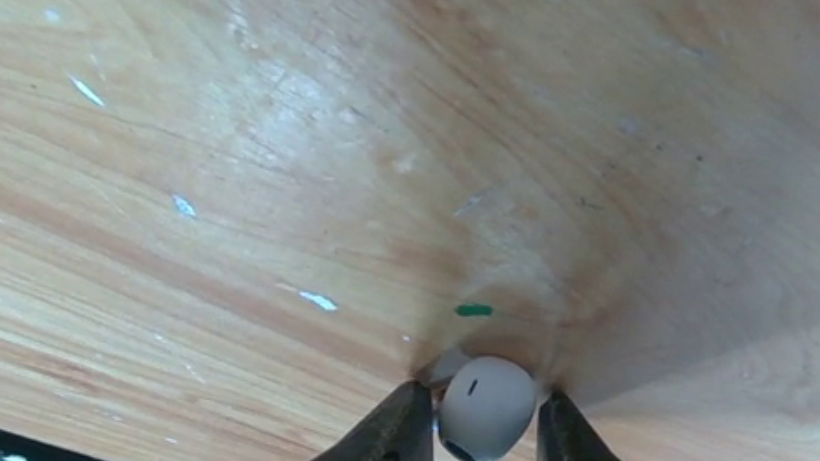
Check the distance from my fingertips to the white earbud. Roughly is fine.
I estimate 1 centimetre.
